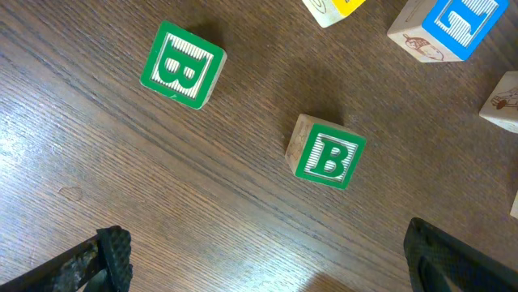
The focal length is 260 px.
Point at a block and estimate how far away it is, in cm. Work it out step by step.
Pixel: (186, 59)
Edge pixels: (151, 51), (215, 81)
Span in the image = sqrt((215 - 151)^2 + (81 - 51)^2) = 71 px
Actual span: about 3.1 cm
Depth = focal length * actual span / span in the image = 260 * 3.1 / 71 = 11.4 cm
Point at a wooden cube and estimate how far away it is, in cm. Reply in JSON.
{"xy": [329, 11], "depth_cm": 12.6}
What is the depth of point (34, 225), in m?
0.167
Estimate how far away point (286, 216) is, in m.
0.177
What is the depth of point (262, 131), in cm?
16.0
